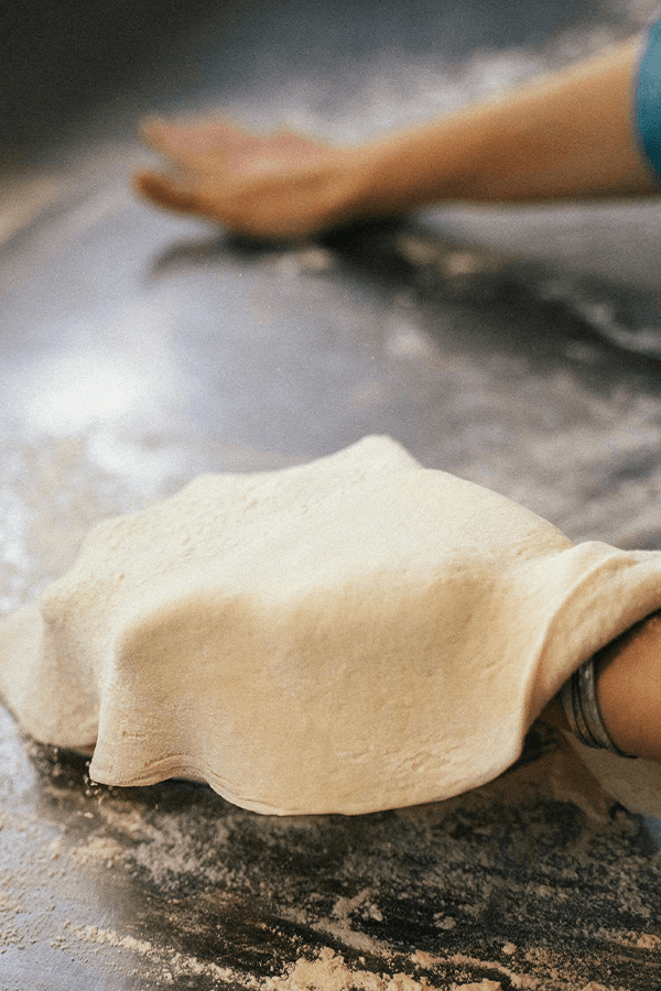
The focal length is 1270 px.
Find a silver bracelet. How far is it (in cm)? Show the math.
Position in the image: (586, 709)
Edge pixels: (574, 672), (599, 749)
Apparent span = √((599 - 574)² + (749 - 672)²) = 81 px
Actual span ≈ 4.3 cm
Distance = focal length · actual span / apparent span = 1270 · 4.3 / 81 = 67.4 cm
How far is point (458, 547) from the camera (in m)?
0.68
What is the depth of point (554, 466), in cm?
86.4
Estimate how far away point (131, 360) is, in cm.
98.3
